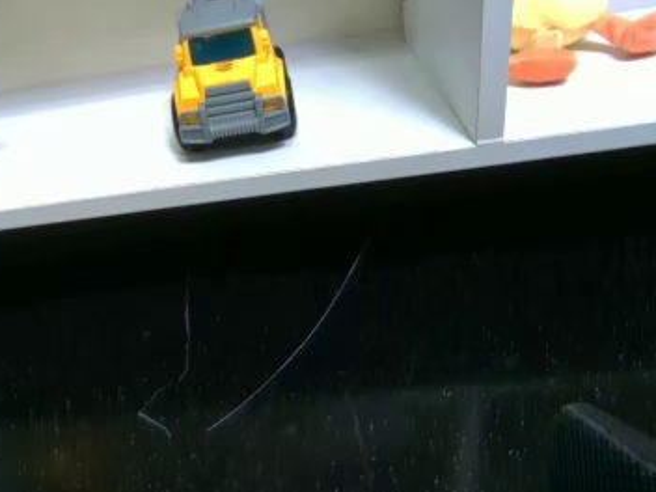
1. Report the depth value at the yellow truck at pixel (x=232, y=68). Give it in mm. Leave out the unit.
303
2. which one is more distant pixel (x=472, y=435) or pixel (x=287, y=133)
pixel (x=287, y=133)
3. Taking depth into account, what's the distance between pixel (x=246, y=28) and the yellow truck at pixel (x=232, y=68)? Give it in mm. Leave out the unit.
27
